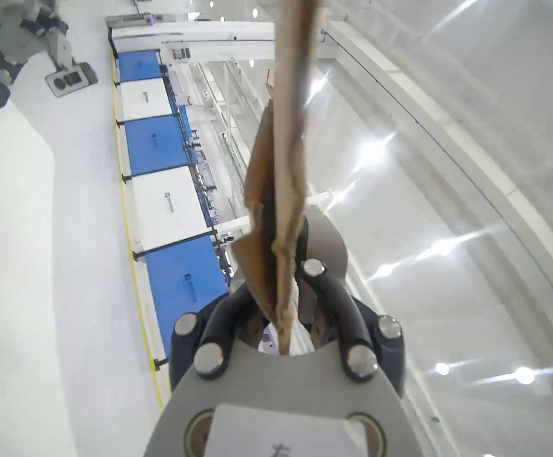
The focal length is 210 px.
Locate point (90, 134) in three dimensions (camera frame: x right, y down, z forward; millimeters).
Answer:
(-2681, -1128, 2669)

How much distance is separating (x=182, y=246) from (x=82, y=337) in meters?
1.869

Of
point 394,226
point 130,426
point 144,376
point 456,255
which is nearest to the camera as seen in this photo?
point 130,426

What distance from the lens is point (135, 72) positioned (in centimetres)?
424.7

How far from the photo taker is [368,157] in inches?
147.03

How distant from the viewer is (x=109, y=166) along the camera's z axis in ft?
10.079

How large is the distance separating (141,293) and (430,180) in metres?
4.641

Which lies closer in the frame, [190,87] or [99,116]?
[99,116]

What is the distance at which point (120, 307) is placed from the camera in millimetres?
2229

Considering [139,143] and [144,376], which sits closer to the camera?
[144,376]

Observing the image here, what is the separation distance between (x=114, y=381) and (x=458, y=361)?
487.0 cm

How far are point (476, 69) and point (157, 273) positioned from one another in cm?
510.0

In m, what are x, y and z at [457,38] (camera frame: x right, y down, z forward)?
(2.177, -2.217, 2.388)

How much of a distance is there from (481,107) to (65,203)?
4745 millimetres

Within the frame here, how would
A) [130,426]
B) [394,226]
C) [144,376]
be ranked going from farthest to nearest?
[394,226]
[144,376]
[130,426]

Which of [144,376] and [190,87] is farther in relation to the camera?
[190,87]

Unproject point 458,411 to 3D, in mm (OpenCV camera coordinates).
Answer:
(3206, 3593, 3397)

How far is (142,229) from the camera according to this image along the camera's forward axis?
3.316 meters

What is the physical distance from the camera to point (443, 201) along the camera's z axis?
10.131 ft

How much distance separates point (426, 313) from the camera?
3543mm

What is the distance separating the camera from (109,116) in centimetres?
361.4

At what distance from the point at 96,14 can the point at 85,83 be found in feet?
6.389

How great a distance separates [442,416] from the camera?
11.795ft
